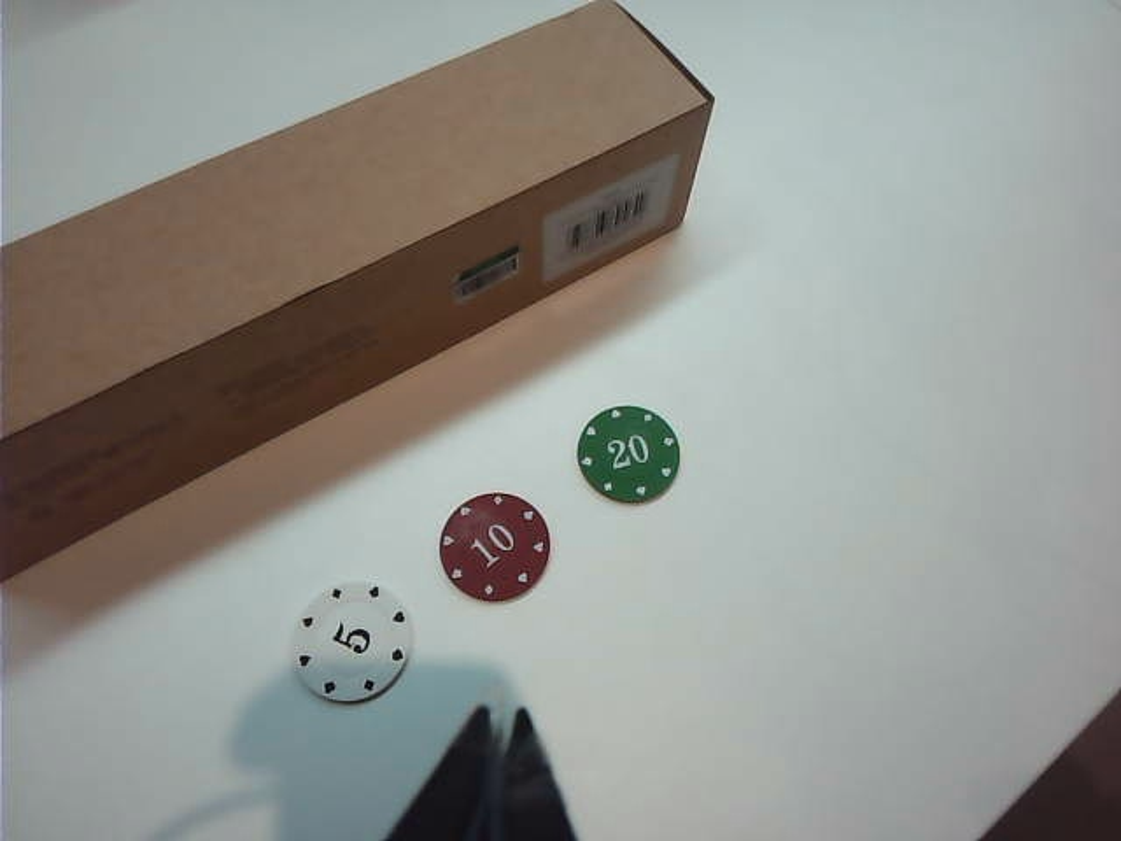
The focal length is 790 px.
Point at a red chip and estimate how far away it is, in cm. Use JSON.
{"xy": [494, 545], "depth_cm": 28.2}
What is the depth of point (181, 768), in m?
0.248
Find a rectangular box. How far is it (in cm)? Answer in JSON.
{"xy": [333, 246], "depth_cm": 25.2}
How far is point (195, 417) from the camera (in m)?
0.262
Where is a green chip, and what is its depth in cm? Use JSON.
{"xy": [629, 454], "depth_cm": 29.9}
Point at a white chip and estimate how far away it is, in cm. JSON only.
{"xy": [352, 642], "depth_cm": 26.6}
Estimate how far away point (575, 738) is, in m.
0.259
